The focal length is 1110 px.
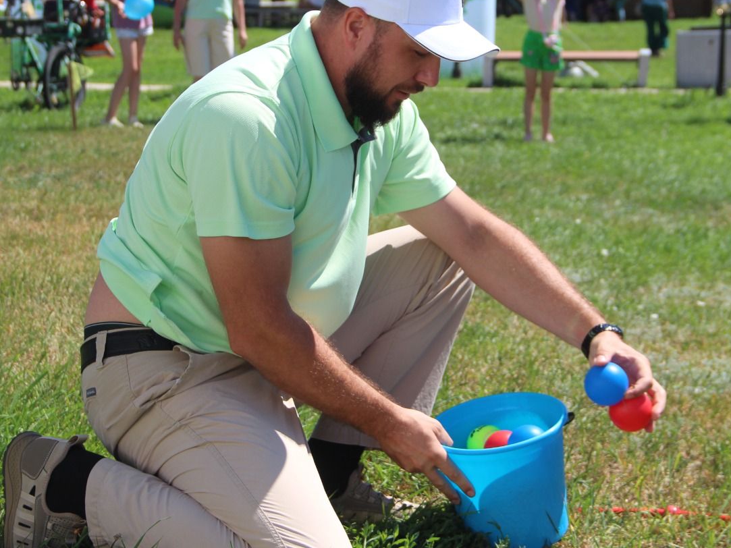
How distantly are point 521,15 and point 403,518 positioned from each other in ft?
116

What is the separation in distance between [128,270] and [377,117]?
0.69m

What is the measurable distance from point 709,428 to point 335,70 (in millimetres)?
2017

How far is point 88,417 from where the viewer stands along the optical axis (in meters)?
2.76

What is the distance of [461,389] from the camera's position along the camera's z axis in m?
3.91

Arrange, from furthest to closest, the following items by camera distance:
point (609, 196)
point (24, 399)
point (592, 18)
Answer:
point (592, 18), point (609, 196), point (24, 399)

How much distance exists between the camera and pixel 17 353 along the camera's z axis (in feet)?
13.0

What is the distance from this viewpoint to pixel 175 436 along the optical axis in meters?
2.60

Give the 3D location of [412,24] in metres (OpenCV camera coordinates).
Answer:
(0.11, -0.56, 2.50)

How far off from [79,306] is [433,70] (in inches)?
99.0

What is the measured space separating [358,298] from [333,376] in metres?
0.59

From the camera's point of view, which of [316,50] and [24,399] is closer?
[316,50]

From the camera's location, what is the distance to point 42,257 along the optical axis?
5387 millimetres

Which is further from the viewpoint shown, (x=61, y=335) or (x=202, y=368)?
(x=61, y=335)

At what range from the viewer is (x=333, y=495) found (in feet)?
9.93

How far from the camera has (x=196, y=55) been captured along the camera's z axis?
10408 mm

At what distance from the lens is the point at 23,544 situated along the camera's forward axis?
2.62 m

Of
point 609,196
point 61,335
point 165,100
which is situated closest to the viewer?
point 61,335

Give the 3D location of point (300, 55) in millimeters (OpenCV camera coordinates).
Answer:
(-154, -521, 2652)

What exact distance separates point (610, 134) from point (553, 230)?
4.90 metres

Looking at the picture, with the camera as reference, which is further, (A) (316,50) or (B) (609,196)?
(B) (609,196)

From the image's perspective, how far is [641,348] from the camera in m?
4.72

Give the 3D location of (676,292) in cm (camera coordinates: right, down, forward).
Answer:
(159, 10, 557)
